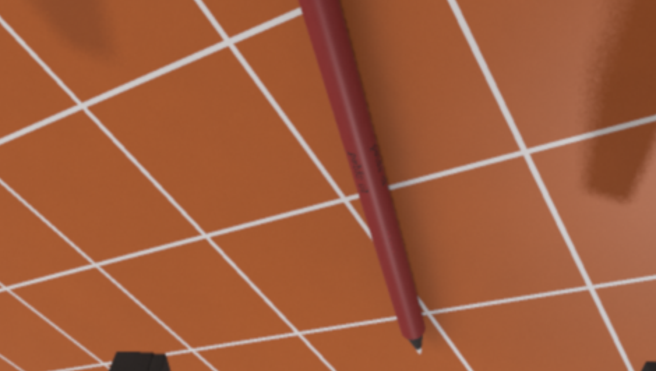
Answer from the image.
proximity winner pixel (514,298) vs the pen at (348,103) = pen at (348,103)
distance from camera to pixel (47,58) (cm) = 17.4
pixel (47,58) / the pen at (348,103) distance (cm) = 7.7
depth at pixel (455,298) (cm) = 19.6
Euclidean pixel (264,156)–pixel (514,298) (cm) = 8.0
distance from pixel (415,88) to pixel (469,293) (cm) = 7.1
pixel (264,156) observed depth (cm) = 17.7
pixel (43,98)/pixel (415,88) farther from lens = pixel (43,98)
